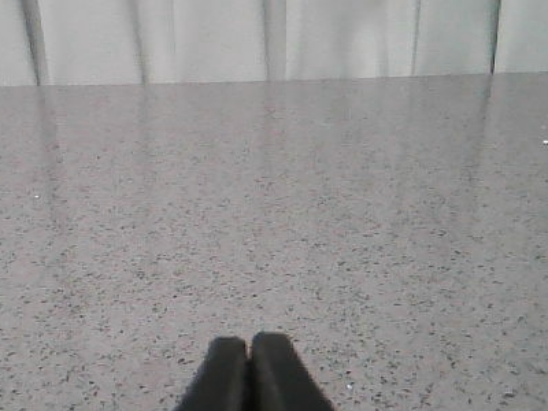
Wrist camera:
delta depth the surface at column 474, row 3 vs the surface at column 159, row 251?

It's 0.349 m farther away.

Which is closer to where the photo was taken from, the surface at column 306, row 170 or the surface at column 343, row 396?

The surface at column 343, row 396 is the nearer one.

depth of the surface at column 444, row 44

The depth is 0.747 m.

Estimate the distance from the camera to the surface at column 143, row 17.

The camera is 0.719 m from the surface at column 143, row 17.

